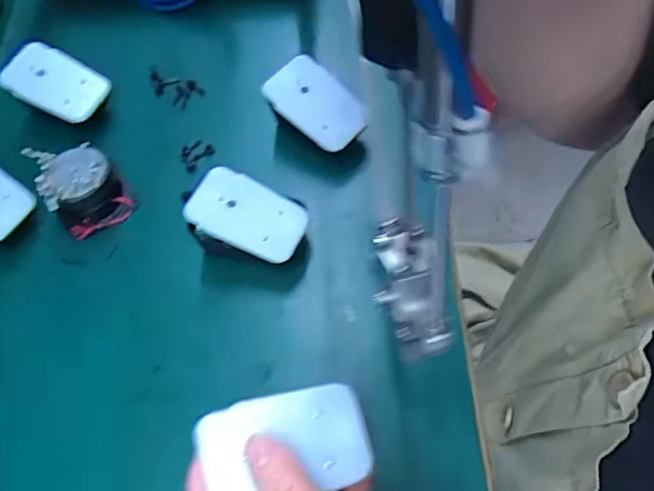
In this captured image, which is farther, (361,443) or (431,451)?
(431,451)

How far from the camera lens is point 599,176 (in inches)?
10.53

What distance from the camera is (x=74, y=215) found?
402 mm

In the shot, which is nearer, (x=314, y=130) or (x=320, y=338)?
(x=320, y=338)

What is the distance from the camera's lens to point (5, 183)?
1.290 feet

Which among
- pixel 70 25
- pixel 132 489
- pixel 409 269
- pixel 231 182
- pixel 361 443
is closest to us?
pixel 409 269

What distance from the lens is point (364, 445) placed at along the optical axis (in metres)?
0.255

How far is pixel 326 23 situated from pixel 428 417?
30.5cm

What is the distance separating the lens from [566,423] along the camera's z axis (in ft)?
0.824

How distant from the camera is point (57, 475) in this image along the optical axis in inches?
12.49

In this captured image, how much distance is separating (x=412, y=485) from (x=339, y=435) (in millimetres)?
90

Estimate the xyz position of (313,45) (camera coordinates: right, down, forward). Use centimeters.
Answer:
(-1.1, -15.8, 47.1)

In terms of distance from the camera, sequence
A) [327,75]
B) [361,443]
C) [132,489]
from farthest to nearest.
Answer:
1. [327,75]
2. [132,489]
3. [361,443]

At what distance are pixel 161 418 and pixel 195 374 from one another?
3.1cm

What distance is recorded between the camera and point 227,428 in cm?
25.0

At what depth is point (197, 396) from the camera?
1.110ft

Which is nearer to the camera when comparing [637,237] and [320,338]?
[637,237]

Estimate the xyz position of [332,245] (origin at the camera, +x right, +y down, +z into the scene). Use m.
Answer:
(0.003, 0.000, 0.395)

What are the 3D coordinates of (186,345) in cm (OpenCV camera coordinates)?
(-8.6, 6.1, 35.5)

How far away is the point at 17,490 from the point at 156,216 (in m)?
0.187

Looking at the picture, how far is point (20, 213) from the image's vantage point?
0.391m

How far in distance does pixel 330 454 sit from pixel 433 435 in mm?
96

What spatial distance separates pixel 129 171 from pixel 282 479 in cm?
27.5
